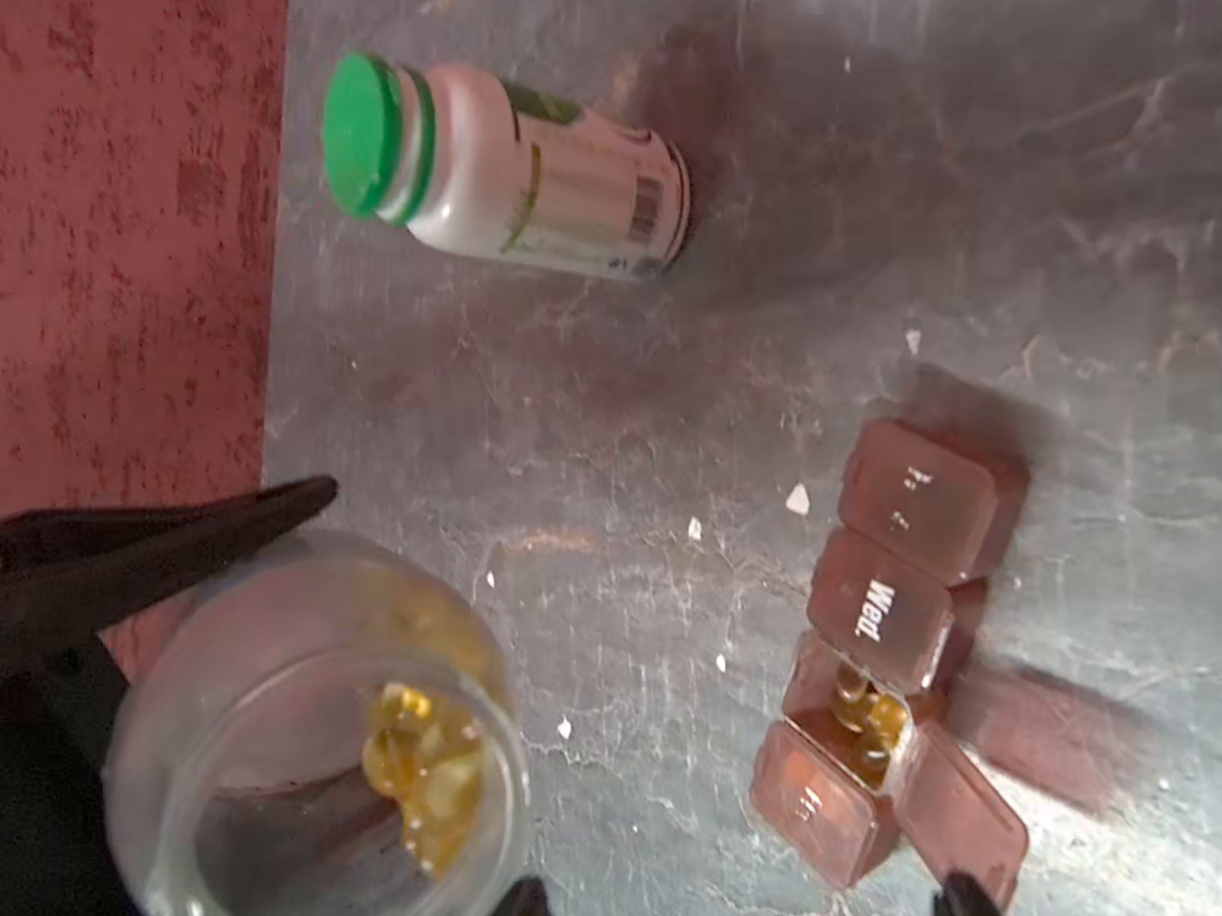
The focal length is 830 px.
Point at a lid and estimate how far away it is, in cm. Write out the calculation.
Location: (960, 826)
Edge pixels: (907, 761), (1013, 892)
Span in the image = √((1013 − 907)² + (892 − 761)²) = 169 px
Real span ≈ 3.8 cm
Distance = focal length × real span / span in the image = 830 × 3.8 / 169 = 18.7 cm
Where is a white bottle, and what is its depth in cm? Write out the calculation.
Location: (513, 179)
Edge pixels: (323, 111), (683, 238)
Span in the image = √((683 − 323)² + (238 − 111)²) = 382 px
Real span ≈ 11.2 cm
Distance = focal length × real span / span in the image = 830 × 11.2 / 382 = 24.3 cm
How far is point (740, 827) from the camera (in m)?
0.277
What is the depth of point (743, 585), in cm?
27.5
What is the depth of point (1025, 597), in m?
0.207
